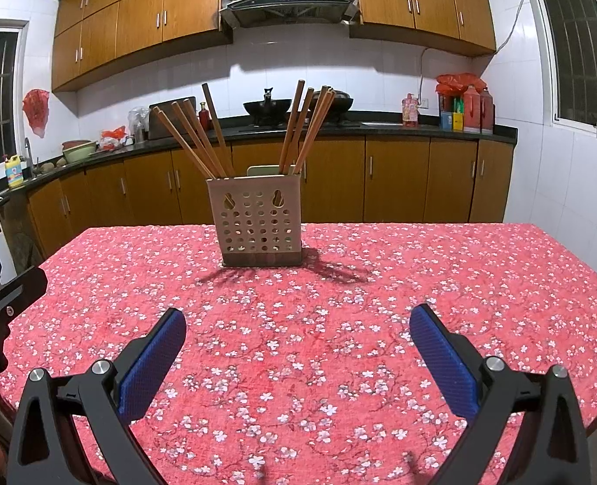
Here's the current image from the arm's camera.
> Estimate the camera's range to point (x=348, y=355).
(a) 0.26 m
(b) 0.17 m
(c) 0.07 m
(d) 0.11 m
a
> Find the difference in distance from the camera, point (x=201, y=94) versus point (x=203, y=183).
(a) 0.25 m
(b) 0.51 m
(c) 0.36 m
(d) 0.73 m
a
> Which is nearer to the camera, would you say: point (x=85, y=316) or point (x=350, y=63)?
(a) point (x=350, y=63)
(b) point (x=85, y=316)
b
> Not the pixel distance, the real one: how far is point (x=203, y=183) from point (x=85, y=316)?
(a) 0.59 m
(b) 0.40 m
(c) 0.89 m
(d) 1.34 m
d
